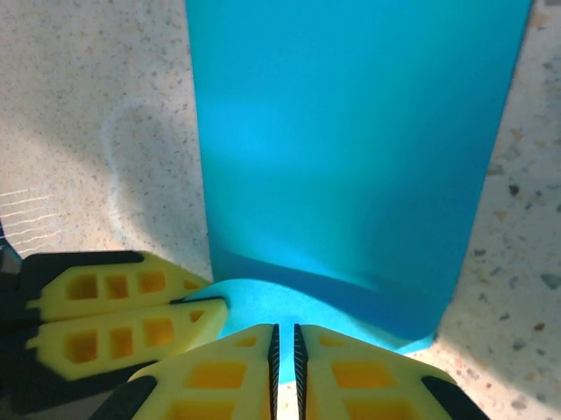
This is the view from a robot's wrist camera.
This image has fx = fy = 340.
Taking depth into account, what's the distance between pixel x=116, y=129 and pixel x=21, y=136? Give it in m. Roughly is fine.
0.20 m
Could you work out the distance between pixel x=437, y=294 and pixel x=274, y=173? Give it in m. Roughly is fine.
0.06 m
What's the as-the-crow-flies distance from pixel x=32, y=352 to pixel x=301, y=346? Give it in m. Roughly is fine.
0.08 m
